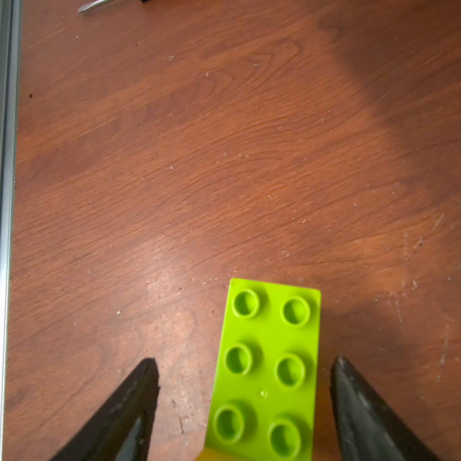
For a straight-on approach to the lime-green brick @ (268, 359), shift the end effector 0.7 cm right and 1.5 cm up.
